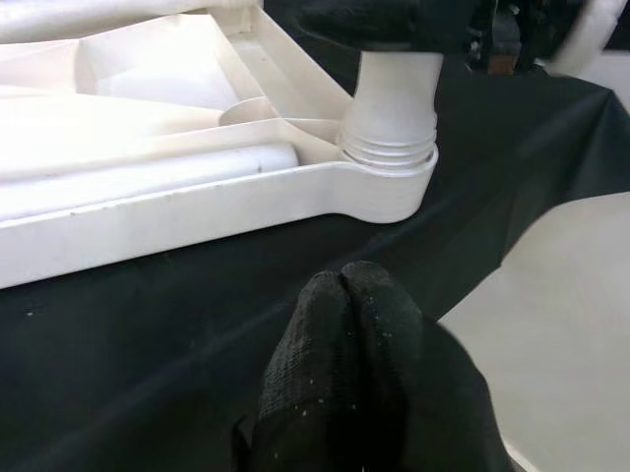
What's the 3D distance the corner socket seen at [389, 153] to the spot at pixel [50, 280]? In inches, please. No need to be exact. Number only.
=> 8
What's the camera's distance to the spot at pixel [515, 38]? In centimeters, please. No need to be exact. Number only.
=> 15
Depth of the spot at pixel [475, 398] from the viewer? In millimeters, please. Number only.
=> 59
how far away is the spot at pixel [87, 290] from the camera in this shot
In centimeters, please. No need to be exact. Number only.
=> 21
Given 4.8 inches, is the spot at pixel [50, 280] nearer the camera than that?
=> no
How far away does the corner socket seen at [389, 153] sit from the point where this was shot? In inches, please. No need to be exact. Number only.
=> 9
